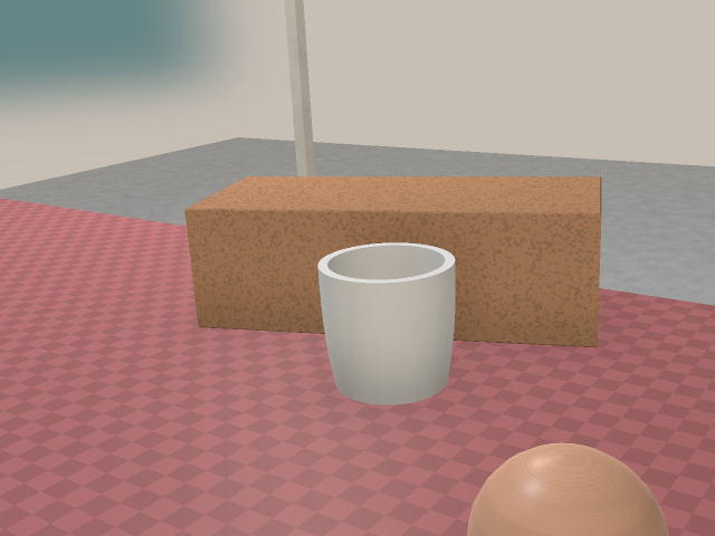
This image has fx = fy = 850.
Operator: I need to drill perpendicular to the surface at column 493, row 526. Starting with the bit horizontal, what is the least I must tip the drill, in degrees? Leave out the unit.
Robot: 27
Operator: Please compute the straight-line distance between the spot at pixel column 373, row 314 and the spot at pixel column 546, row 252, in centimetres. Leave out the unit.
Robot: 11.2
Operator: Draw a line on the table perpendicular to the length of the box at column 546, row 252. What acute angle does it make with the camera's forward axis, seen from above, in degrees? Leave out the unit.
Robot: 15
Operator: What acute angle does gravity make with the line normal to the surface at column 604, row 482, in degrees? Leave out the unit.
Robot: 23
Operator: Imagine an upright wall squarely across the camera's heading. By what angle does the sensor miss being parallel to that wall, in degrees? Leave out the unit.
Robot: 17
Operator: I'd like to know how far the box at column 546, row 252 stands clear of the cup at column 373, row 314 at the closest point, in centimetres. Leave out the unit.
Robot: 2.2
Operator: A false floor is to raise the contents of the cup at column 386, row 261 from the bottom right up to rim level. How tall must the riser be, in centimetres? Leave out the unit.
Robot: 5.8
